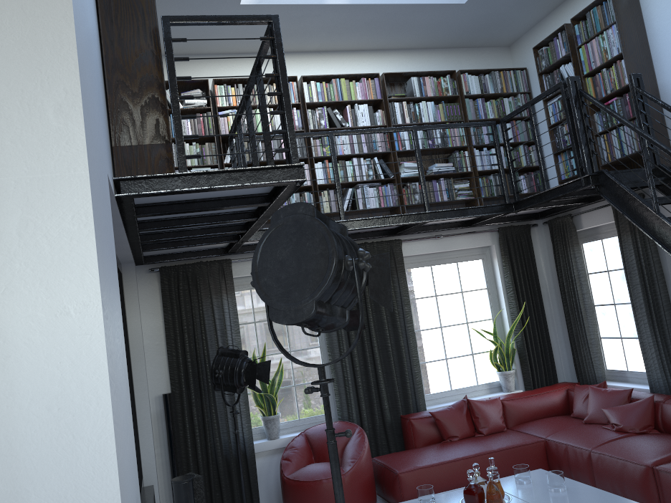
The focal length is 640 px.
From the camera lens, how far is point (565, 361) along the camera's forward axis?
716 centimetres

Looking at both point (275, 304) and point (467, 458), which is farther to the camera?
point (467, 458)

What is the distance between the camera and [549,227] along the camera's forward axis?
23.1 ft

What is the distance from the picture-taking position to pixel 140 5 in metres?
3.24

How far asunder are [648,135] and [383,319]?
304cm

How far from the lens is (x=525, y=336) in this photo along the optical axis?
693cm

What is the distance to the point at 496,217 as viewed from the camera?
6.50m

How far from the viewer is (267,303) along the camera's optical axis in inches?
76.1

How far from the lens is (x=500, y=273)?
708 centimetres

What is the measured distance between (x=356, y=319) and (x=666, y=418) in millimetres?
4287

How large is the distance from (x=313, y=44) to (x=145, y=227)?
11.0 ft

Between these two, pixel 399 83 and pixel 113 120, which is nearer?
pixel 113 120

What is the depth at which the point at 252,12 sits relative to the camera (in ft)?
18.8

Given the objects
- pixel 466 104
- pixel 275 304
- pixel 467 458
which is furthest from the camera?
pixel 466 104

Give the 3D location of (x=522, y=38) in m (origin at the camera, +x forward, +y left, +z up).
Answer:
(7.23, -2.15, 2.45)

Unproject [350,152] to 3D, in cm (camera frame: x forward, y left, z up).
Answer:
(650, -16, 101)

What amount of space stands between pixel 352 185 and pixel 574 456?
3.24 meters

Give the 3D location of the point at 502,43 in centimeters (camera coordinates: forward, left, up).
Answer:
(735, -195, 243)

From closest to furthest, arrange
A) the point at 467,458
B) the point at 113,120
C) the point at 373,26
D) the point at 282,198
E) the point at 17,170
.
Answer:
1. the point at 17,170
2. the point at 113,120
3. the point at 282,198
4. the point at 467,458
5. the point at 373,26

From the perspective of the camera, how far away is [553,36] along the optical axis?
6.35m

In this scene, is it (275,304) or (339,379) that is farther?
(339,379)

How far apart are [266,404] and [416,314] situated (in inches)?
74.2

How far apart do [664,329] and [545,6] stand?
11.2 feet
